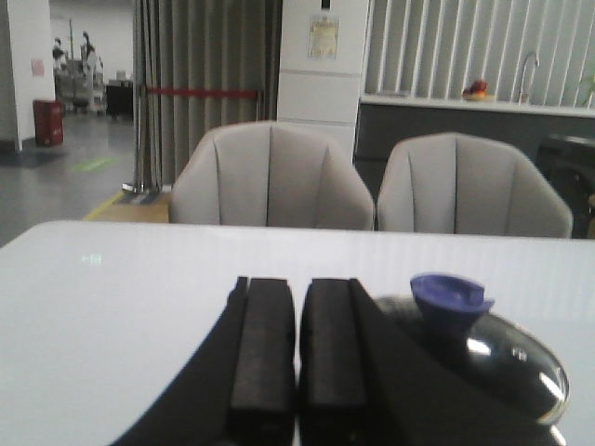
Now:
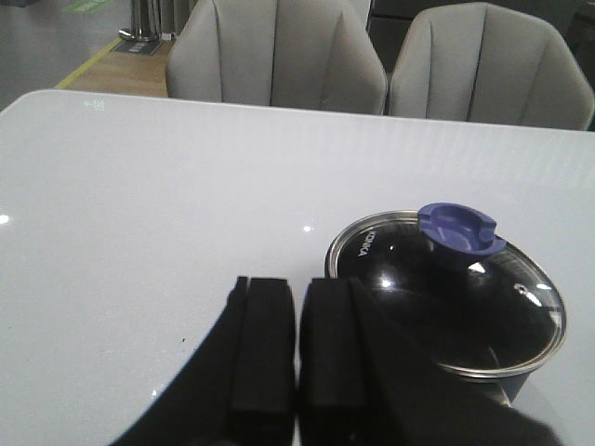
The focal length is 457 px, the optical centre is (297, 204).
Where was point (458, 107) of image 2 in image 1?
[444, 225]
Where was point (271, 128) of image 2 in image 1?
[267, 245]
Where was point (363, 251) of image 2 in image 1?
hidden
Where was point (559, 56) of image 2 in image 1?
[529, 175]
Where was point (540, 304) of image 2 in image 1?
[543, 366]
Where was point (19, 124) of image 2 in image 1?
[27, 251]
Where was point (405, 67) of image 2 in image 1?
[390, 191]
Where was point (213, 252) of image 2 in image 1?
hidden
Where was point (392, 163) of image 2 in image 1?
[386, 270]
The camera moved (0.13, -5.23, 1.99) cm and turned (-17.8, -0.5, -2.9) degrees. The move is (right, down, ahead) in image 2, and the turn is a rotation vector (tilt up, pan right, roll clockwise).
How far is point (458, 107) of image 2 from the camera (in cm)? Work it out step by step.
Same point in image 1: (444, 225)
Lens distortion: small
Without the rotation = (444, 225) rotated by (17.8, 0.5, 2.9) degrees = (456, 88)
Disparity in y = 88 - 107 = -19 px
Pixels from centre = 88 - 204 = -116 px
Depth = (focal length × move down - pixels from centre × move ahead) / disparity = (457 × (-5.23) - (-116) × 1.99) / (-19) = (-2390.11 - (-230.84)) / (-19) = -2159.27 / (-19) = 113.6 cm
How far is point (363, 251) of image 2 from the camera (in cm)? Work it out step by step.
Same point in image 1: hidden, so can't triangulate
Estimated depth ≈ 36.8 cm
